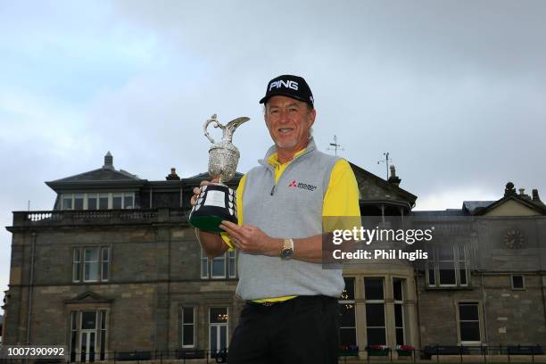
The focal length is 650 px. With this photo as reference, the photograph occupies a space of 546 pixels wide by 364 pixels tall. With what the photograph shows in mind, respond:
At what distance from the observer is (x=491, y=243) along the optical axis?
36.7m

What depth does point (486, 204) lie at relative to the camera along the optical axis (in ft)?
137

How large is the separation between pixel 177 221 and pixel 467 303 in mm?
16582

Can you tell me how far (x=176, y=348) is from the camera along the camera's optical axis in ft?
112

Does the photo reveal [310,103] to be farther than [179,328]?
No

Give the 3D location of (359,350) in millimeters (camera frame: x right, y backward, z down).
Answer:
(4199, -31688, 8202)

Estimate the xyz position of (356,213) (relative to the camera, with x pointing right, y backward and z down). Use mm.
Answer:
(473, -3688, 180)

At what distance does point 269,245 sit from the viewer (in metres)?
3.44

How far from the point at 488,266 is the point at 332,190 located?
34616mm

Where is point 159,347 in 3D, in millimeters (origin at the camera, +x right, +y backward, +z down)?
(-5997, -34250, 8724)

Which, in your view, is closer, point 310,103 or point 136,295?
point 310,103

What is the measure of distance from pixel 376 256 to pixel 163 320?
11807 millimetres

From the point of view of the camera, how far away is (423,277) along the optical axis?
36094 mm

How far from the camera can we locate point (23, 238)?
36.1 metres

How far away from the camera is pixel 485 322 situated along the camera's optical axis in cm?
3522

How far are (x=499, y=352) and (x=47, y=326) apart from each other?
79.3 feet

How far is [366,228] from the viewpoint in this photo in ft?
119

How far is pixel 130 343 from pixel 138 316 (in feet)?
4.89

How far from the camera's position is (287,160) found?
409 centimetres

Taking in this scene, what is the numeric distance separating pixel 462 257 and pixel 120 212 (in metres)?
19.3
